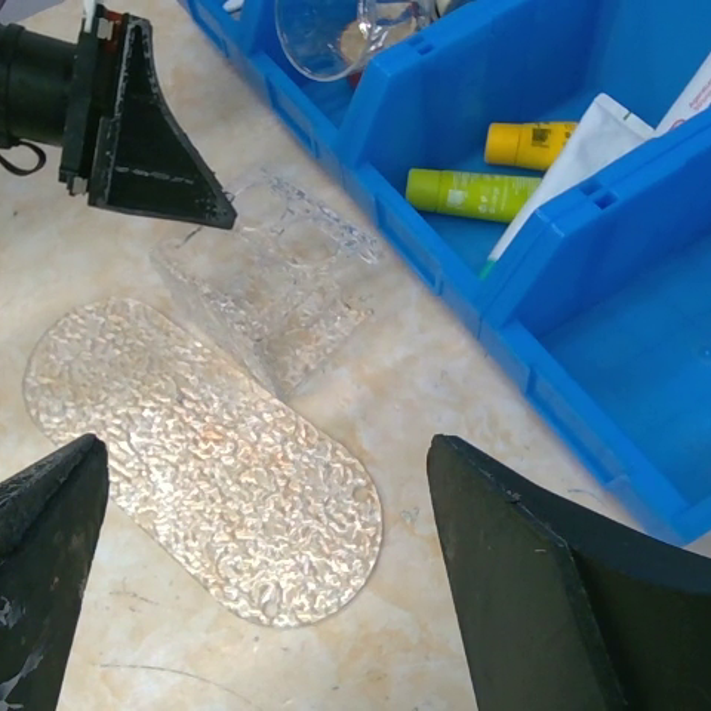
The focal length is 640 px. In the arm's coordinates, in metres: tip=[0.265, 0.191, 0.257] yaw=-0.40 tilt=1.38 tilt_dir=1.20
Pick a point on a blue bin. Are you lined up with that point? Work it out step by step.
Blue bin: at (695, 443)
Going straight down, the gripper lands at: (343, 605)
Error right in the picture ≈ 0.206 m
Error up in the picture ≈ 0.081 m
Picture right, in the arm's axes = (cos(yaw), sin(yaw)) = (cos(-0.40), sin(-0.40)) = (0.921, -0.389)
Picture up, in the arm's axes = (-sin(yaw), cos(yaw)) = (0.389, 0.921)
Move = error right × picture right + error up × picture up = 0.206 × (0.921, -0.389) + 0.081 × (0.389, 0.921) = (0.221, -0.006) m
Target = tip + move = (0.265, 0.191) + (0.221, -0.006) = (0.486, 0.185) m
Distance to move = √(0.221² + (-0.006)²) = 0.221 m
Lined up (within 0.02 m)? 0.221 ≥ 0.02, so no
